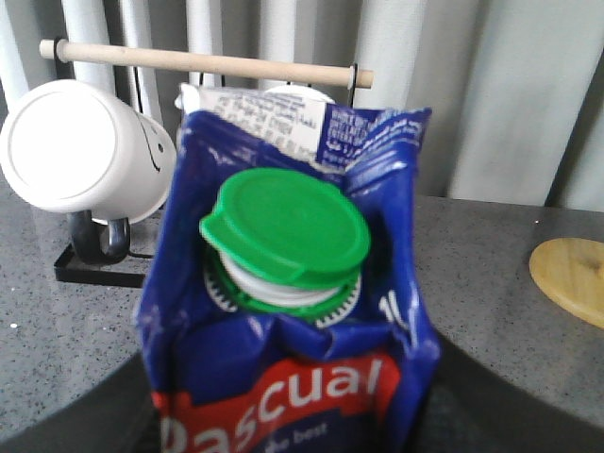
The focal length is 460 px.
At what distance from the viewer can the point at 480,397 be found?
0.07 meters

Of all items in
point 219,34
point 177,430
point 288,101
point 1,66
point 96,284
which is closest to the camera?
point 177,430

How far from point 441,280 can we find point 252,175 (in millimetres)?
372

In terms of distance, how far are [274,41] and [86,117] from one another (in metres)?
0.23

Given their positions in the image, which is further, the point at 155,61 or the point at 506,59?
the point at 506,59

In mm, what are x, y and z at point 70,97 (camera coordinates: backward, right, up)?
(-289, -144, 67)

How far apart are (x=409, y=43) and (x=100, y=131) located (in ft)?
1.00

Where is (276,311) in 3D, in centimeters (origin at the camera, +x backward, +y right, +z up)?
(-7.7, -0.4, -1.8)

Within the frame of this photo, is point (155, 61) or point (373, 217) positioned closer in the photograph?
point (373, 217)

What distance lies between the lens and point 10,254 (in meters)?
0.40

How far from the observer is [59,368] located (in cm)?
30.6

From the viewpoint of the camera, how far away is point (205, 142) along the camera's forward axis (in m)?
0.09

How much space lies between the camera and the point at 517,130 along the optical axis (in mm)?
506

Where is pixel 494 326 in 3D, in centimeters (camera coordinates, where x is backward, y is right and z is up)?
(-37.6, 15.5, -9.7)

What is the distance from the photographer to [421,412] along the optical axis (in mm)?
81

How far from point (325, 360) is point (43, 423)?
4.2 cm

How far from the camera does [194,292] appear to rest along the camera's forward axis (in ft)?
0.25

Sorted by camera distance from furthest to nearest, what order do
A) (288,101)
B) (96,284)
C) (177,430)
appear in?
(96,284)
(288,101)
(177,430)

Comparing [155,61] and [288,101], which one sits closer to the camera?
[288,101]

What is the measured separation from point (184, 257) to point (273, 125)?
3.6 centimetres

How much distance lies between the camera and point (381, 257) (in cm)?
8.6

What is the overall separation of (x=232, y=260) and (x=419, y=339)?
0.03 m

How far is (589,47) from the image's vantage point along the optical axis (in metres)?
0.44
